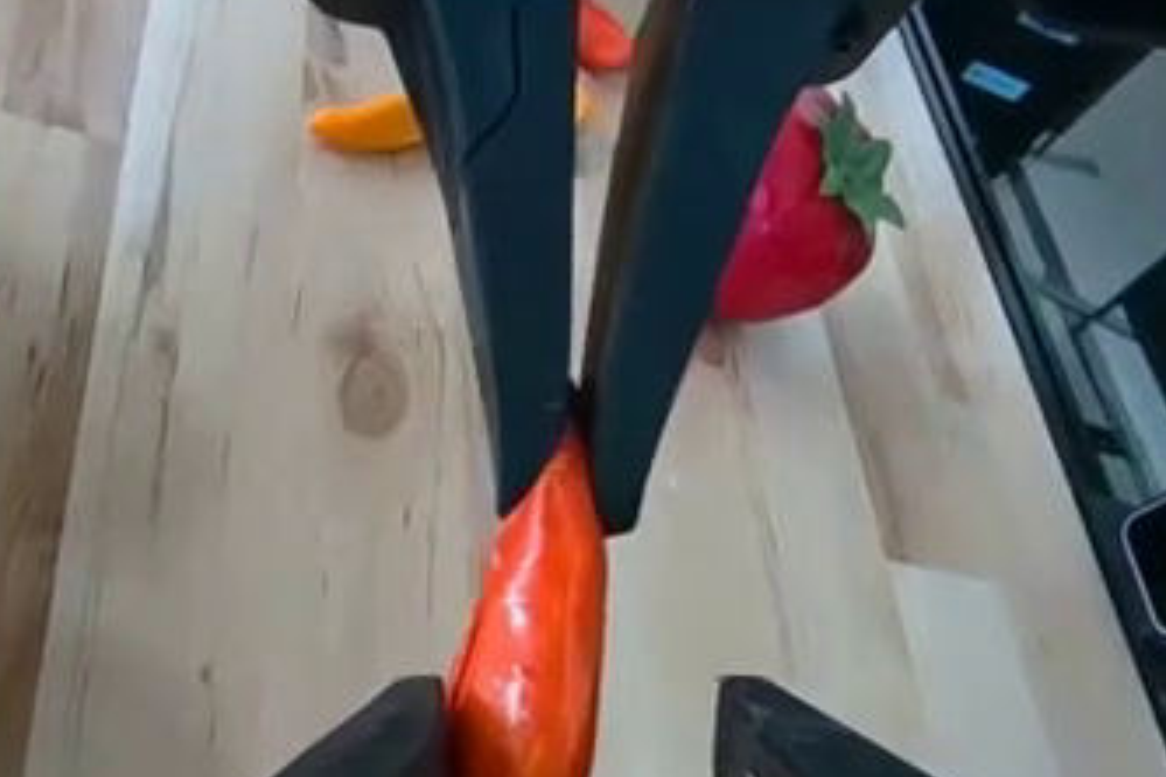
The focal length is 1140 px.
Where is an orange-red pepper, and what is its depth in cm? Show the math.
Position in the image: (526, 673)
Opposite edges: (460, 655), (599, 668)
Span in the image = √((599 − 460)² + (668 − 655)²) = 140 px
Real span ≈ 1.3 cm
Distance = focal length × real span ÷ span in the image = 1140 × 1.3 ÷ 140 = 10.6 cm
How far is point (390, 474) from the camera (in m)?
0.265
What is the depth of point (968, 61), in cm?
65.8
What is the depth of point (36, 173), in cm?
26.5
